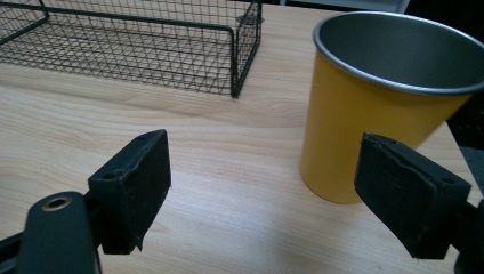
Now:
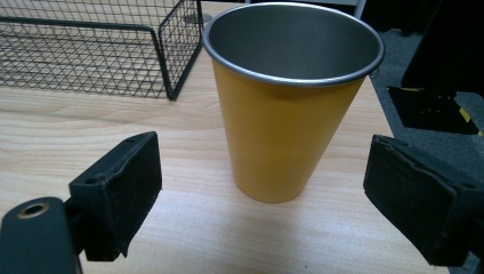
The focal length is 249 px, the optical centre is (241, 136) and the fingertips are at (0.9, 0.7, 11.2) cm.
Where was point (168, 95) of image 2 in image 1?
[232, 92]
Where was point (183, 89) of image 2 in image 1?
[243, 87]
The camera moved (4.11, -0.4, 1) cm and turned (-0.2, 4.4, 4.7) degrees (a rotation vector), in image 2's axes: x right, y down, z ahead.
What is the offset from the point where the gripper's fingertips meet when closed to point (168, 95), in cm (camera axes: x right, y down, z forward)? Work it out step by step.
Same point in image 1: (232, 92)
Lens distortion: small
Corrected for the turn = (232, 92) rotated by (0.2, -4.4, -4.7) degrees = (209, 93)
Parallax in x = 209 − 168 = 41 px
Pixels from centre = 209 − 241 = -32 px
Depth = (focal length × move right − pixels from centre × move ahead) / parallax = (249 × 4.11 − (-32) × 1) / 41 = (1023.39 − (-32)) / 41 = 1055.39 / 41 = 25.7 cm
Right of the camera = (x − centre x) × depth / focal length = (168 − 241) × 25.7 / 249 = -7.5 cm
Down from the camera = (y − centre y) × depth / focal length = (95 − 136) × 25.7 / 249 = -4.2 cm
Offset = (right, down, depth) − fingertips = (-7.5, -4.2, 25.7) − (0.9, 0.7, 11.2) = (-8.4, -4.9, 14.5) cm
Between the fingers? no
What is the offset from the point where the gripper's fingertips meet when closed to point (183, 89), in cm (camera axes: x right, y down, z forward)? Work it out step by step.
Same point in image 1: (243, 87)
Lens distortion: small
Corrected for the turn = (243, 87) rotated by (0.2, -4.4, -4.7) degrees = (220, 87)
Parallax in x = 220 − 183 = 37 px
Pixels from centre = 220 − 241 = -21 px
Depth = (focal length × move right − pixels from centre × move ahead) / parallax = (249 × 4.11 − (-21) × 1) / 37 = (1023.39 − (-21)) / 37 = 1044.39 / 37 = 28.2 cm
Right of the camera = (x − centre x) × depth / focal length = (183 − 241) × 28.2 / 249 = -6.6 cm
Down from the camera = (y − centre y) × depth / focal length = (89 − 136) × 28.2 / 249 = -5.3 cm
Offset = (right, down, depth) − fingertips = (-6.6, -5.3, 28.2) − (0.9, 0.7, 11.2) = (-7.5, -6.0, 17.0) cm
Between the fingers? no
